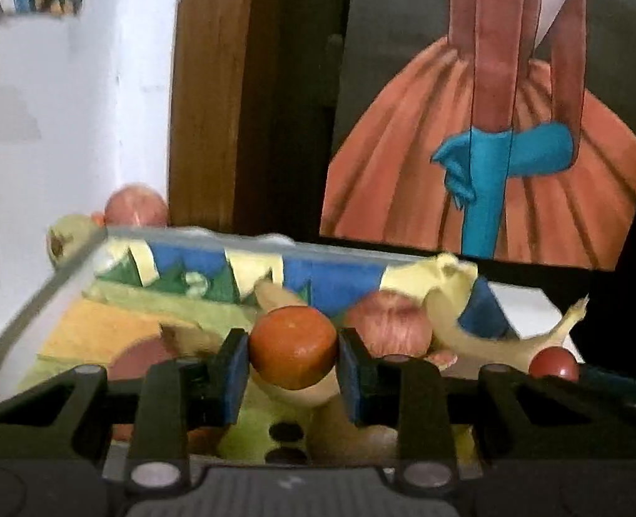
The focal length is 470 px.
Give the depth of the painted tray at (25, 319) relative to the camera. Use m. A rough figure will do.
=> 0.27
At what distance from the camera does the apple at (388, 326) appear in m? A rough figure will do.
=> 0.30
Let me check the distance from point (18, 257) to the painted tray at (25, 319). Use m. A rough figure will do.
=> 0.09
Determine whether the round orange fruit at (293, 347) is positioned at a distance of less than 0.09 meters from the camera.
=> no
Range to the banana at (500, 352) in m? A rough figure will do.
=> 0.29
Who is nearer to the camera, point (127, 222) or point (18, 257)?
=> point (18, 257)
